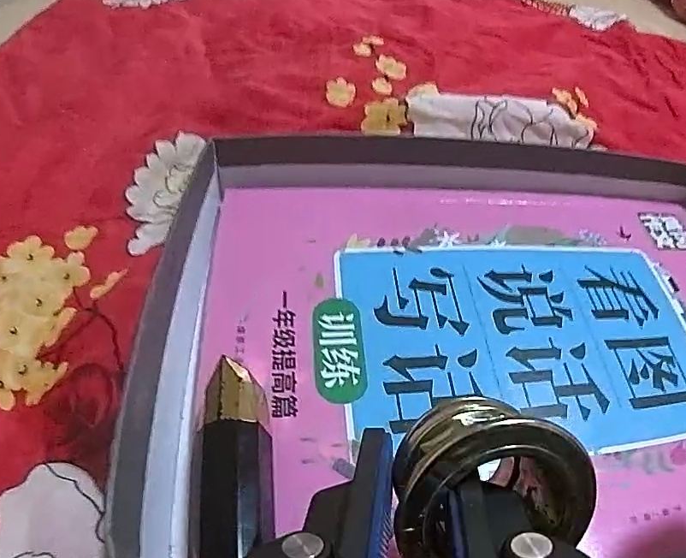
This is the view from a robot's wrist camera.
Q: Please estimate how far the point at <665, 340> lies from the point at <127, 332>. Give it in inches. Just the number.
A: 9.5
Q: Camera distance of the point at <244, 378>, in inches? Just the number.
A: 6.8
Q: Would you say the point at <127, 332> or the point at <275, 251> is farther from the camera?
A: point at <275, 251>
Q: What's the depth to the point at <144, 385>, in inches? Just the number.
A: 6.6
